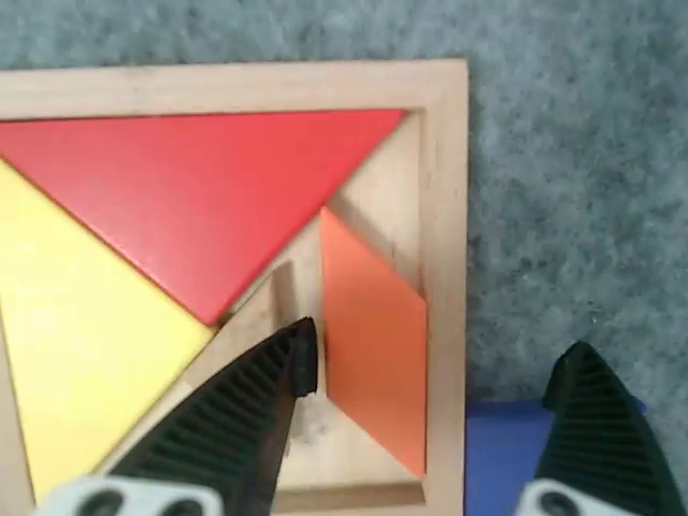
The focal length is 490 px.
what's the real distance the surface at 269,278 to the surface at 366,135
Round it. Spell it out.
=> Two inches
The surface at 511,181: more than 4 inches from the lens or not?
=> Yes
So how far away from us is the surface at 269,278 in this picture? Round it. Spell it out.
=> Five inches
